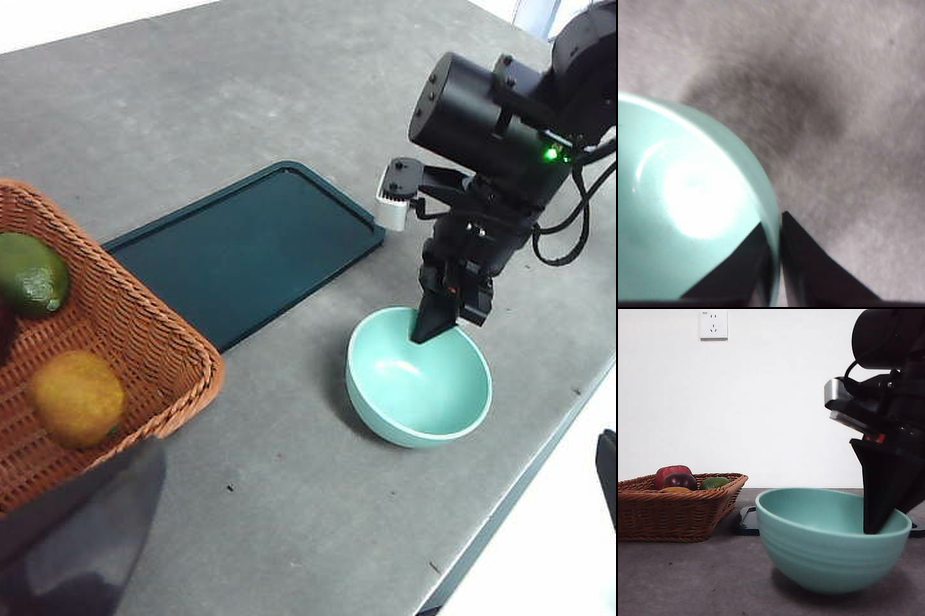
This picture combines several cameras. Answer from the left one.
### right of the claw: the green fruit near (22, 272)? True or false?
false

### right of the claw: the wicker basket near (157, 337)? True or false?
false

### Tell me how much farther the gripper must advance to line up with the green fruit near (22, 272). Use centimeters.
32.1 centimeters

